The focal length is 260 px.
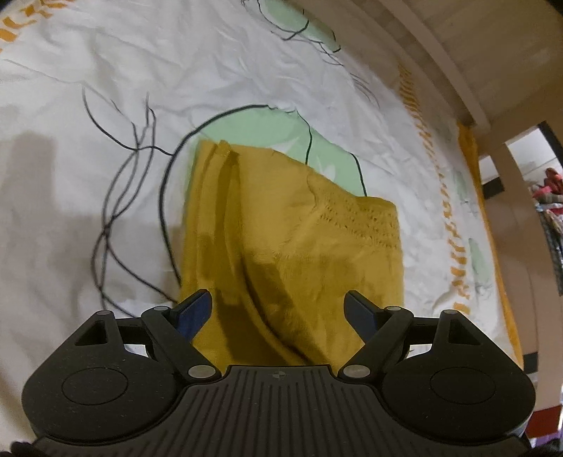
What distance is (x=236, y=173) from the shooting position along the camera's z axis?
0.20 meters

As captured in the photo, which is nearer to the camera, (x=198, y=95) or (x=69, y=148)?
(x=69, y=148)

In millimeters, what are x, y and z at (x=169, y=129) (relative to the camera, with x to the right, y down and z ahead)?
(-89, -87, 189)

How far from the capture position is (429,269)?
35.3 cm

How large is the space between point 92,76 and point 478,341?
0.30 meters

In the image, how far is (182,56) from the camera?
0.22 metres

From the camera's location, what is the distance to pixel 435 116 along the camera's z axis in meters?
0.73

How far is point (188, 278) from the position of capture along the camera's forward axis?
6.26 inches

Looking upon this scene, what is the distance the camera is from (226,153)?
0.21 meters

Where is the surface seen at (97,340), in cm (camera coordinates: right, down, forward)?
(-6.5, 3.8, 7.3)

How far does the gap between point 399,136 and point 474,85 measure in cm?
79.6

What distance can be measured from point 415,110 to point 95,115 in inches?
30.14

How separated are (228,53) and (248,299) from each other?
28.2 cm

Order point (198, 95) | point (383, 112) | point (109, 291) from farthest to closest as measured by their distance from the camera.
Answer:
point (383, 112), point (198, 95), point (109, 291)

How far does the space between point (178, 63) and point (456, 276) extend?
55.5 cm

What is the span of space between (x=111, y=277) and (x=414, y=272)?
0.34 m

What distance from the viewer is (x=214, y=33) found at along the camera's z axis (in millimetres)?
259

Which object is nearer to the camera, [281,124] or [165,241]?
[165,241]

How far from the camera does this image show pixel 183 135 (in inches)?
7.67

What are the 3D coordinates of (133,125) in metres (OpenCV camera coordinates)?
(-0.114, -0.087, 0.172)

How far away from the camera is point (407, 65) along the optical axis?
715 mm

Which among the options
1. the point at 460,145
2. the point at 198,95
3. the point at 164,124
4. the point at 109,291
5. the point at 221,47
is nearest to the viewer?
the point at 109,291

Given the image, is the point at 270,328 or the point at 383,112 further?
the point at 383,112
